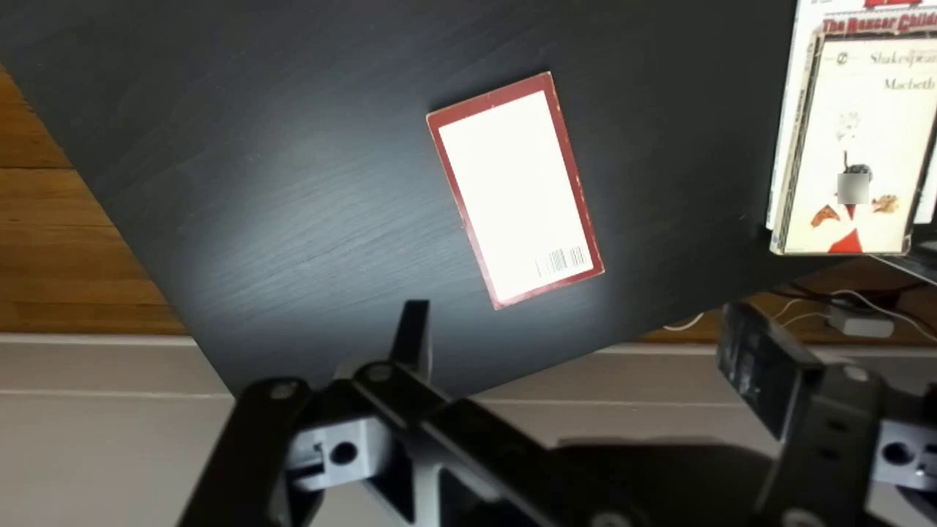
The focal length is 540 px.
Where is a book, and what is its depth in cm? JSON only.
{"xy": [518, 194], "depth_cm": 47.8}
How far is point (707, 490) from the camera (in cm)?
8.5
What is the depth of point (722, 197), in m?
0.48
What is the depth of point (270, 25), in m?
0.43
